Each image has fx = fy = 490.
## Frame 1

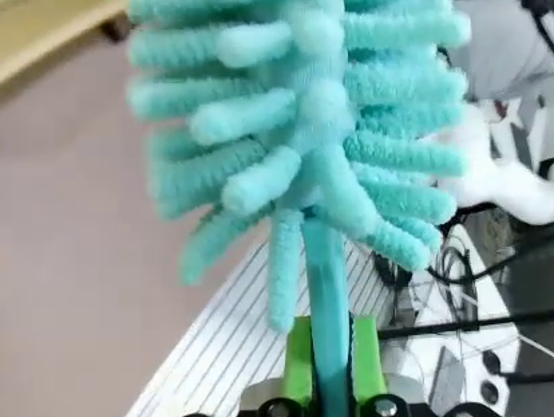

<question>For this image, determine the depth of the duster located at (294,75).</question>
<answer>0.099 metres.</answer>
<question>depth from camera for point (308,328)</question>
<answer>0.131 metres.</answer>
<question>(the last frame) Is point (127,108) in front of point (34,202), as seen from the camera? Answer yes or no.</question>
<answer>No.</answer>
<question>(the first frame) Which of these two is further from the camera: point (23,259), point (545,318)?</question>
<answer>Point (545,318).</answer>
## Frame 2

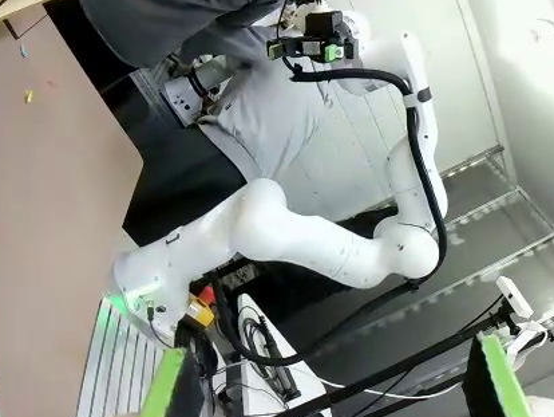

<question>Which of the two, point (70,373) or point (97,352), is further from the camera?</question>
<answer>Point (97,352).</answer>
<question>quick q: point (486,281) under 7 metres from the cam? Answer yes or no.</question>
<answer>Yes.</answer>
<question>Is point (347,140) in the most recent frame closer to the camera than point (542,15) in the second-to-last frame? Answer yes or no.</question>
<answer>No.</answer>
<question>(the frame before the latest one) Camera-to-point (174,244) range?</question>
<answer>0.712 metres.</answer>
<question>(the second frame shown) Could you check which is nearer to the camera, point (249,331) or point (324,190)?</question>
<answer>Point (249,331).</answer>
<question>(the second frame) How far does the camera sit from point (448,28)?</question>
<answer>3.438 metres.</answer>
